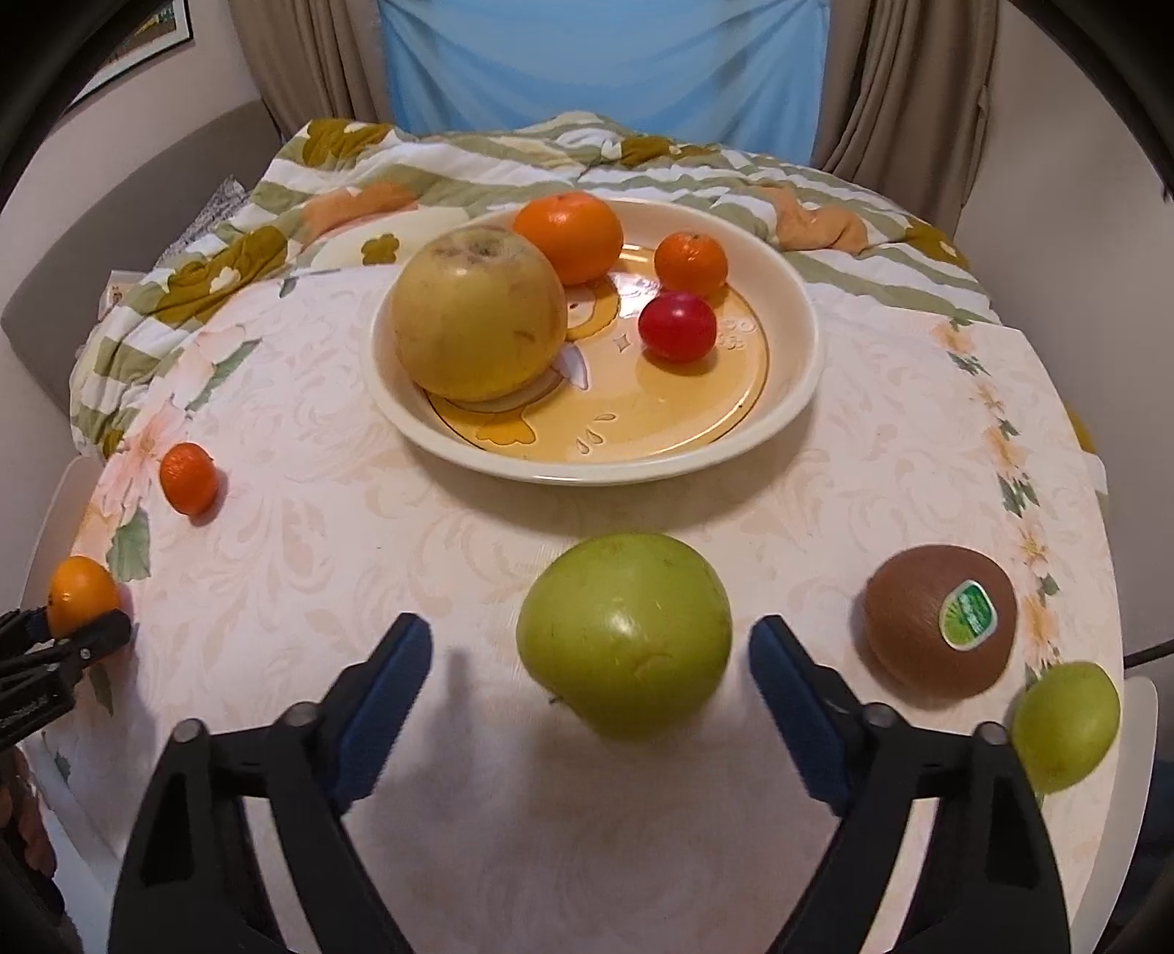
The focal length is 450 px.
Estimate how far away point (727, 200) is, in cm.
55.6
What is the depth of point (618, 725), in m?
0.10
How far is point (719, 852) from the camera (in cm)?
10.2
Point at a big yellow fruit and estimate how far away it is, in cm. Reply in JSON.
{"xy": [478, 316], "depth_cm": 13.8}
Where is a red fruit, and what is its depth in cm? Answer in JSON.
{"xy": [677, 327], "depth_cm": 16.9}
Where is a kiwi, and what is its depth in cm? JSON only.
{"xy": [940, 632], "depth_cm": 9.8}
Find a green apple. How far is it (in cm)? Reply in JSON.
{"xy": [624, 632], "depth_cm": 9.3}
